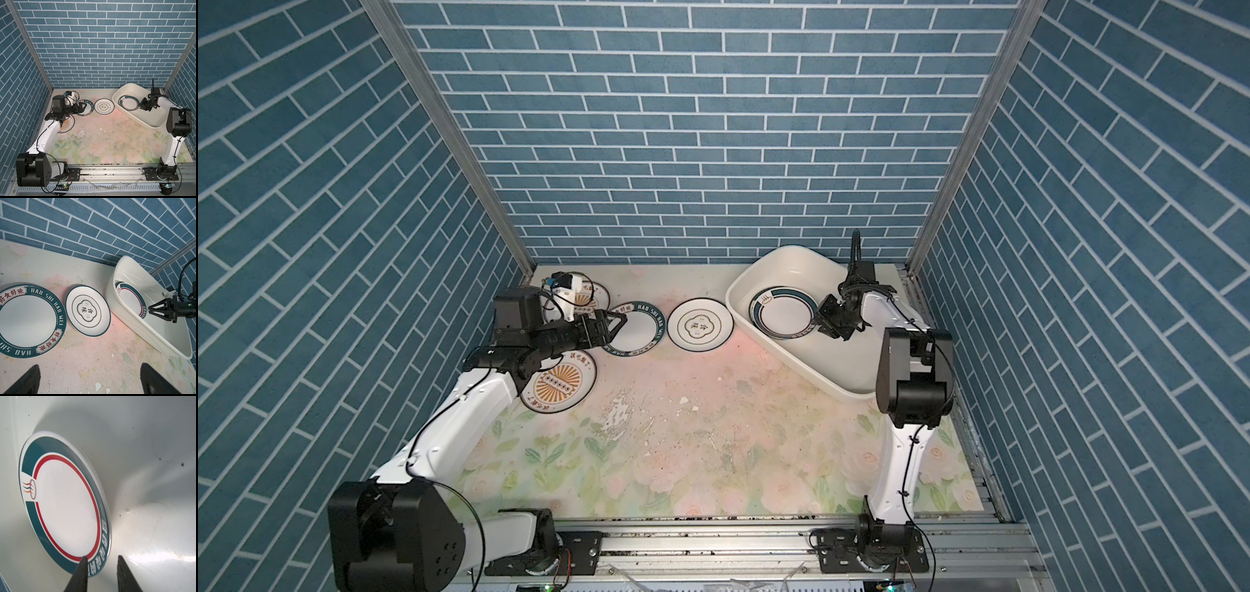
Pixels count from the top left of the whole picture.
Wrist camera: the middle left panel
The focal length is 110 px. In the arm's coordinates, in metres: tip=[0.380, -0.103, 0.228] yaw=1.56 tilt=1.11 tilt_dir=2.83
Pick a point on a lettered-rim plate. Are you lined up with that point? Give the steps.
Lettered-rim plate: at (25, 320)
Where the gripper would land if it went straight down: (43, 372)
Offset right in the image ≈ -0.067 m
Offset up in the image ≈ 0.105 m
Image right, in the arm's axes = (cos(yaw), sin(yaw)) = (cos(1.56), sin(1.56)) = (0.011, 1.000)
Image up, in the arm's axes = (-sin(yaw), cos(yaw)) = (-1.000, 0.011)
Move = offset right × image right + offset up × image up = -0.067 × (0.011, 1.000) + 0.105 × (-1.000, 0.011) = (-0.106, -0.066) m
New position = tip + move = (0.380, -0.103) + (-0.106, -0.066) = (0.274, -0.169) m
Length of the move = √((-0.106)² + (-0.066)²) = 0.125 m
Lined up (within 0.02 m)? 0.125 ≥ 0.02, so no
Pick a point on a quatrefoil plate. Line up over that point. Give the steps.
Quatrefoil plate: at (87, 310)
Where the gripper would land if it went straight down: (43, 372)
Offset right in the image ≈ 0.108 m
Offset up in the image ≈ 0.174 m
Image right, in the arm's axes = (cos(yaw), sin(yaw)) = (cos(1.56), sin(1.56)) = (0.011, 1.000)
Image up, in the arm's axes = (-sin(yaw), cos(yaw)) = (-1.000, 0.011)
Move = offset right × image right + offset up × image up = 0.108 × (0.011, 1.000) + 0.174 × (-1.000, 0.011) = (-0.173, 0.110) m
New position = tip + move = (0.380, -0.103) + (-0.173, 0.110) = (0.207, 0.007) m
Length of the move = √((-0.173)² + 0.110²) = 0.205 m
Lined up to begin with (within 0.02 m)? 0.205 ≥ 0.02, so no
